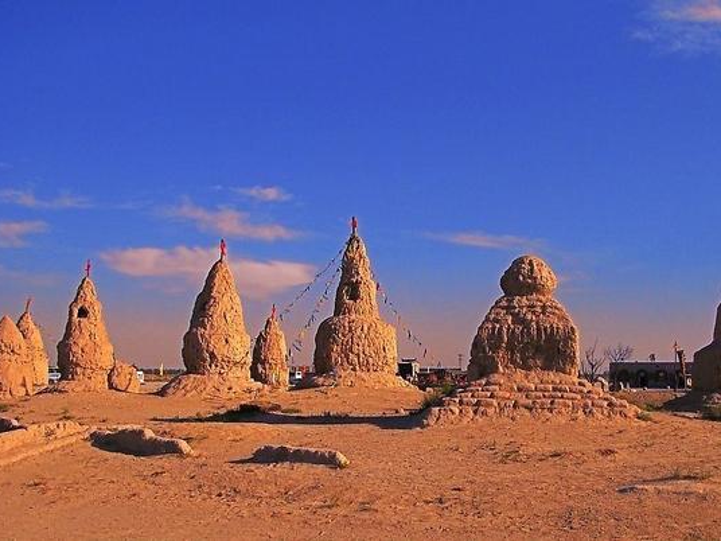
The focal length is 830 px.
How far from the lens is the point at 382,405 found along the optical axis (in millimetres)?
20571

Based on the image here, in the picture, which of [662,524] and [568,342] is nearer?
[662,524]

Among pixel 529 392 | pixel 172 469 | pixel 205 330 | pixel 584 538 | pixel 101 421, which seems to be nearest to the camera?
pixel 584 538

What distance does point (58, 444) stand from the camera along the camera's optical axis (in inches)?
489

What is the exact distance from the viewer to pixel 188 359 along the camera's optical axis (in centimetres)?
2386

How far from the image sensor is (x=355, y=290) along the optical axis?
83.9 feet

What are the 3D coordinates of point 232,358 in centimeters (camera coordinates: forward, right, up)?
(2393, -369, -254)

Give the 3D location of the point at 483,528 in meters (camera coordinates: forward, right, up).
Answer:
(7.06, 1.06, -2.21)

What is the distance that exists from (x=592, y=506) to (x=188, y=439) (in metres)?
7.31

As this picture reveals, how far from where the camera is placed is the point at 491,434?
1294 centimetres

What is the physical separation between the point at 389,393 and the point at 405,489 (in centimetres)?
1439

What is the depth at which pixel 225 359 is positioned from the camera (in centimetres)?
2376

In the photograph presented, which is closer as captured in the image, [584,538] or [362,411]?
[584,538]

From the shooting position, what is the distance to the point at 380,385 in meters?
23.8

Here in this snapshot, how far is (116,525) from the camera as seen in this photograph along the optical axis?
794 cm

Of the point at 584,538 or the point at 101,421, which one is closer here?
the point at 584,538

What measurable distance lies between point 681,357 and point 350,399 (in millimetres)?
26070

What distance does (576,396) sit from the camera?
1427cm

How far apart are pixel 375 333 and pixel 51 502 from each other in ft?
52.6

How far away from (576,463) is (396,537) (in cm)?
409

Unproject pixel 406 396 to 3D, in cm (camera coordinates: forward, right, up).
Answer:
(2292, 129, -350)

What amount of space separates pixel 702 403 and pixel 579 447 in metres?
10.6

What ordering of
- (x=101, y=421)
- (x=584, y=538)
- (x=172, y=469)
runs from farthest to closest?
(x=101, y=421), (x=172, y=469), (x=584, y=538)
